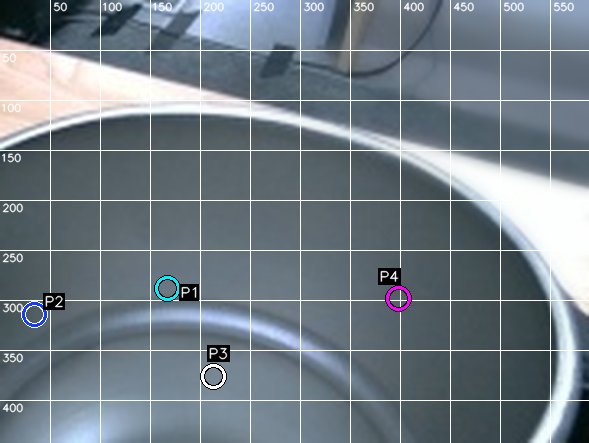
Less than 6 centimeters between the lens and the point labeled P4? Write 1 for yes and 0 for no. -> 0
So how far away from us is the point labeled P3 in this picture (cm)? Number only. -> 12.1
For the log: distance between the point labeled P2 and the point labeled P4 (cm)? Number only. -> 5.2
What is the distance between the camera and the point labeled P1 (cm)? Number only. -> 11.5
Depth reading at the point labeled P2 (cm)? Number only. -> 9.9
